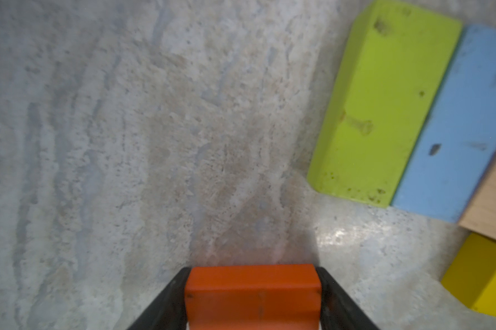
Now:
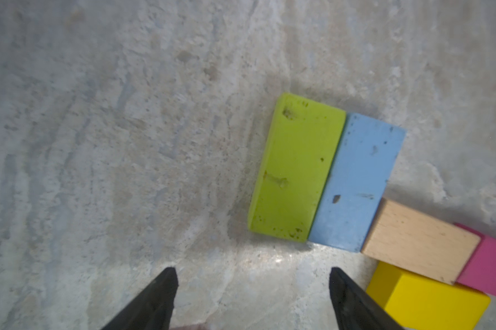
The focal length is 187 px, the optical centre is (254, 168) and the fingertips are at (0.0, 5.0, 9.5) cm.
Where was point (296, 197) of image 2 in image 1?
[381, 147]
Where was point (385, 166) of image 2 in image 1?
out of view
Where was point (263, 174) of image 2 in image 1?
[340, 116]
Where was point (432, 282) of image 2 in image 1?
out of view
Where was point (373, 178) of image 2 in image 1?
[490, 121]
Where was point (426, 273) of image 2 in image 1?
out of view
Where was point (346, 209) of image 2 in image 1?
[447, 163]
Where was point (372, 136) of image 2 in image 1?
out of view
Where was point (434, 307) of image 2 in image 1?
out of view
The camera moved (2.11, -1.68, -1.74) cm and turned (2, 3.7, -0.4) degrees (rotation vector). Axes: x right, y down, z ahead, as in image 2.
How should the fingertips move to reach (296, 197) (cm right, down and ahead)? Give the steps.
In image 1: (381, 147)
Lens distortion: small
With the camera's turn undone = (381, 147) rotated by (-2, -3.7, 0.4) degrees = (364, 155)
Shift in x = 364 - 296 = 68 px
Pixels from centre = 364 - 254 = 110 px
Depth = (focal length * move right - pixels from centre * move ahead) / shift = (187 * 2.11 - 110 * (-1.74)) / 68 = (394.57 - (-191.4)) / 68 = 585.97 / 68 = 8.6 cm
Right of the camera ≈ 2.0 cm
Down from the camera ≈ 1.2 cm
Offset = (right, down, depth) - fingertips = (2.0, 1.2, 8.6) - (0.0, 5.0, 9.5) = (2.0, -3.8, -0.9) cm
Between the fingers? no
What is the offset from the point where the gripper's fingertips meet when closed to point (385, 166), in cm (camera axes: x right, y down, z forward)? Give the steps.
In image 1: out of view, so can't triangulate
Depth ≈ 8.6 cm
Right of the camera = (x - centre x) * depth / focal length = (385 - 254) * 8.6 / 187 = 6.0 cm
Down from the camera = (y - centre y) * depth / focal length = (166 - 168) * 8.6 / 187 = -0.1 cm
Offset = (right, down, depth) - fingertips = (6.0, -0.1, 8.6) - (0.0, 5.0, 9.5) = (6.0, -5.1, -0.9) cm
Between the fingers? no
